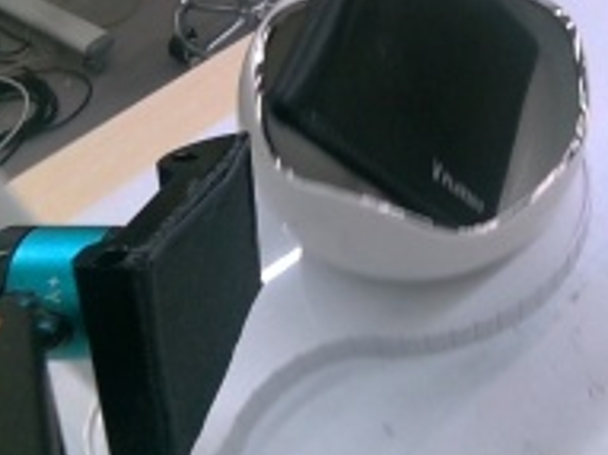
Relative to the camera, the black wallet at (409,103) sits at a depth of 23.3 centimetres.
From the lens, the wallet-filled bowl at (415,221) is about 22.4 centimetres away.
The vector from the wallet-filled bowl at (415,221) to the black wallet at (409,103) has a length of 4.1 centimetres.
